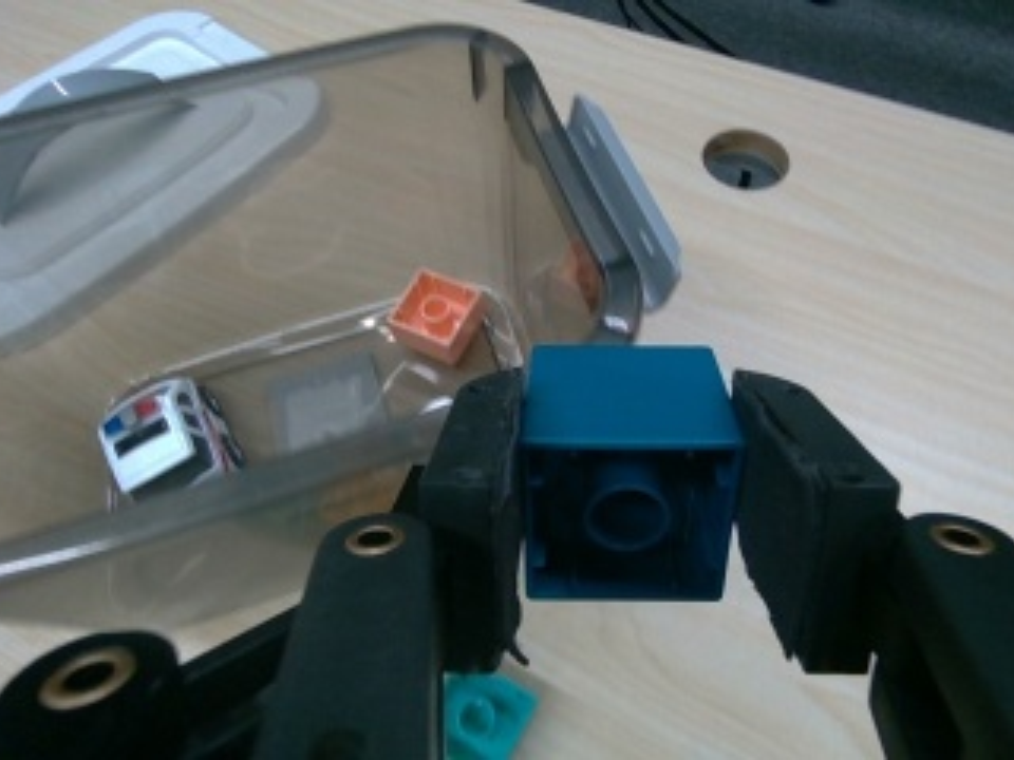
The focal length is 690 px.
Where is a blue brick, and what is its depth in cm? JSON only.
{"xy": [628, 454], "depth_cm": 9.7}
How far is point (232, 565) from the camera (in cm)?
22.4
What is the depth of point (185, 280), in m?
0.300
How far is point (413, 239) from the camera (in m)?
0.322
